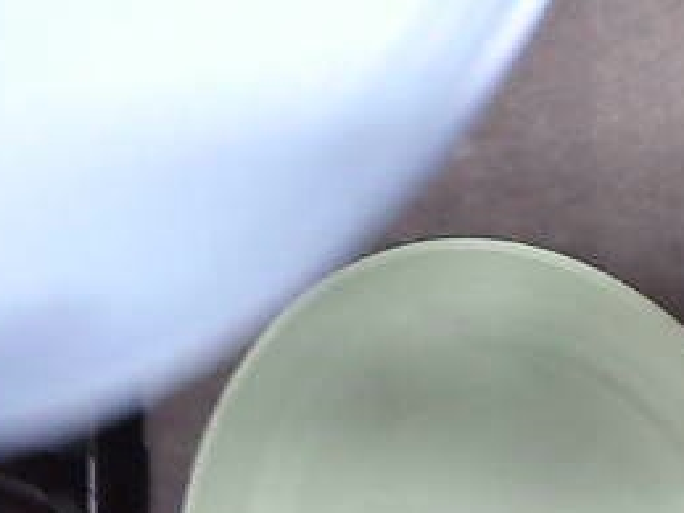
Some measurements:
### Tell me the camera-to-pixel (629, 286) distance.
It's roughly 33.0 centimetres from the lens.

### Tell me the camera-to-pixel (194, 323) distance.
It's roughly 18.9 centimetres from the lens.

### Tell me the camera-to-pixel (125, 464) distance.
It's roughly 42.6 centimetres from the lens.

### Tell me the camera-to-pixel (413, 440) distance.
It's roughly 36.6 centimetres from the lens.

